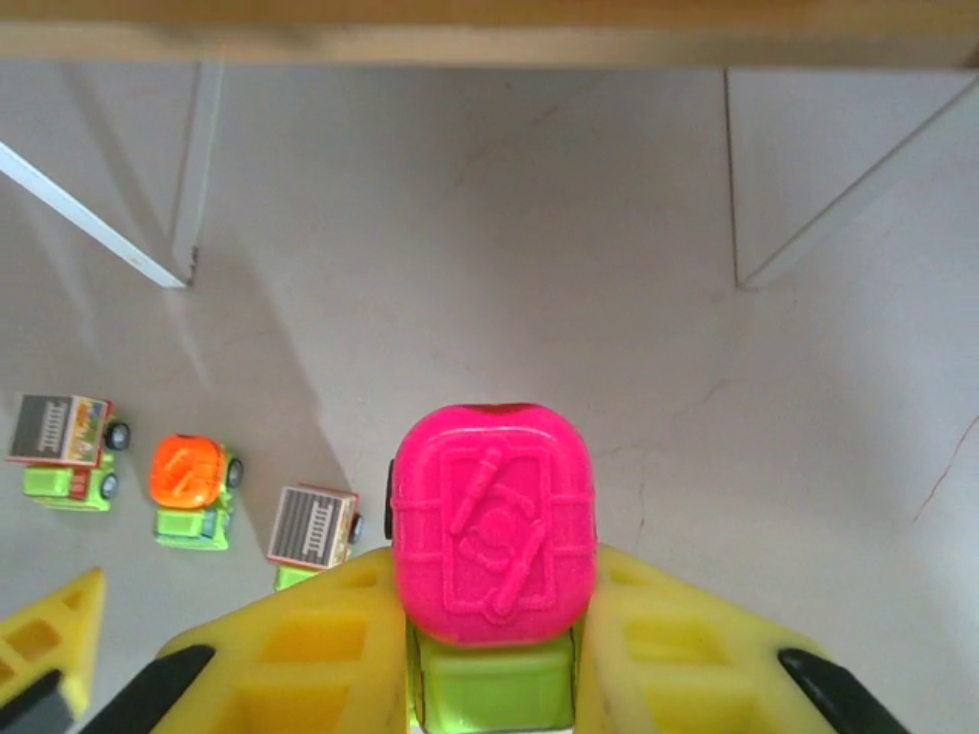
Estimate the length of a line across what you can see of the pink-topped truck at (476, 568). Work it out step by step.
True span ≈ 2.3 cm
Edges: (397, 572), (596, 562)
Apparent span = √((596 − 397)² + (572 − 562)²) = 199 px
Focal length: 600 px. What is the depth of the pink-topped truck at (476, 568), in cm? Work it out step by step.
Distance = focal length × true span ÷ apparent span = 600 × 2.3 ÷ 199 = 6.9 cm
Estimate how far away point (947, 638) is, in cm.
25.8
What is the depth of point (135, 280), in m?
0.299
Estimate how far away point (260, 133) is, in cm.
31.6
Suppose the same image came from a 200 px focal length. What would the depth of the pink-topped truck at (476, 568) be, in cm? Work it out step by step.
Distance = focal length × true span ÷ apparent span = 200 × 2.3 ÷ 199 = 2.3 cm
